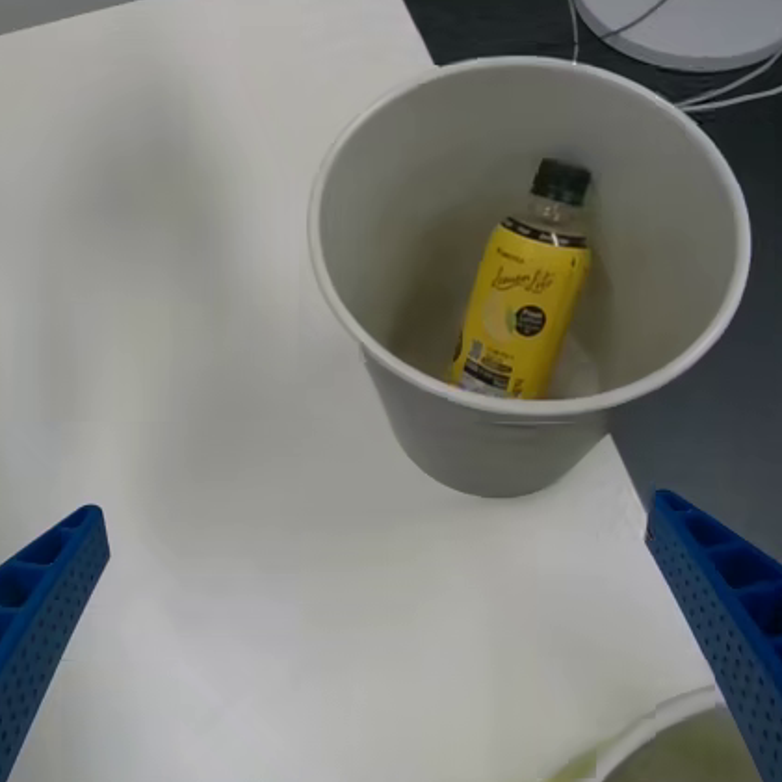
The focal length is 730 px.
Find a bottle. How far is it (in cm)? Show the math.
Location: (522, 299)
Edges: (480, 264), (577, 296)
Span in the image = √((577 − 480)² + (296 − 264)²) = 102 px
Actual span ≈ 6.0 cm
Distance from the camera = focal length × actual span / span in the image = 730 × 6.0 / 102 = 42.9 cm
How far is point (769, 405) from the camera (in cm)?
127.7
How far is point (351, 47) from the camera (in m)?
0.75
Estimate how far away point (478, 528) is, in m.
0.50
